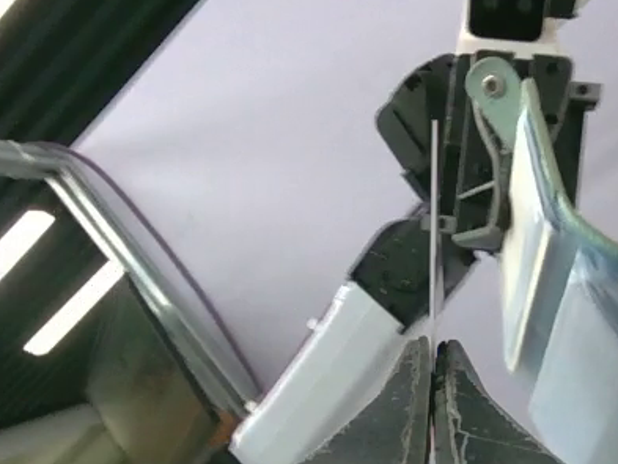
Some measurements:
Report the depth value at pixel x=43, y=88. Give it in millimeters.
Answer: 2674 millimeters
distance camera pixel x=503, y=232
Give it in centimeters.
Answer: 27.0 centimeters
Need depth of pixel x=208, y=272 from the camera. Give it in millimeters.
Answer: 934 millimeters
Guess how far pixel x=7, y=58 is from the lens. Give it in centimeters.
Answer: 247.6 centimeters
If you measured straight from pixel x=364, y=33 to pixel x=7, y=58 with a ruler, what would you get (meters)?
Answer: 1.974 meters
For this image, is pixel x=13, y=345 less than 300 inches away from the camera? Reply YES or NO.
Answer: YES
